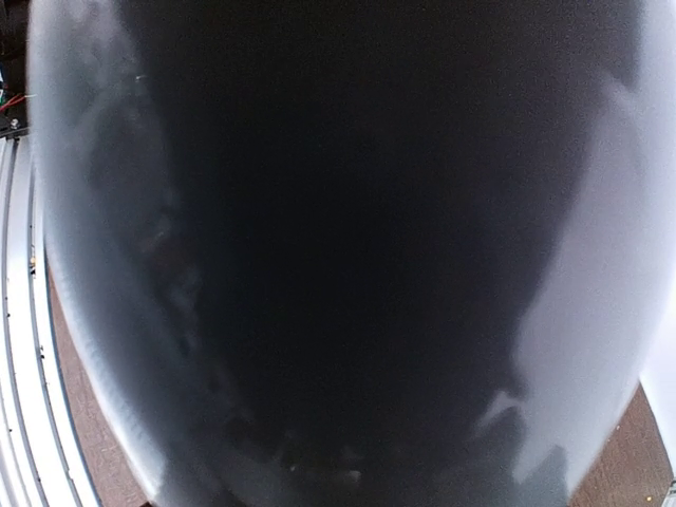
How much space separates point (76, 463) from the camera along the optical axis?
182mm

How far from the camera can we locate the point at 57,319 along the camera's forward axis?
0.228 m

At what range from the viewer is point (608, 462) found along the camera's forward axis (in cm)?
33.8

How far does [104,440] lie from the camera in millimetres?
201

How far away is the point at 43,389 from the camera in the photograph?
7.77 inches

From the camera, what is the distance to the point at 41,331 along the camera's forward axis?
217 mm

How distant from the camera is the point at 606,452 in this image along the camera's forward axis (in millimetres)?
345

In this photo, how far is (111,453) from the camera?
0.650 feet
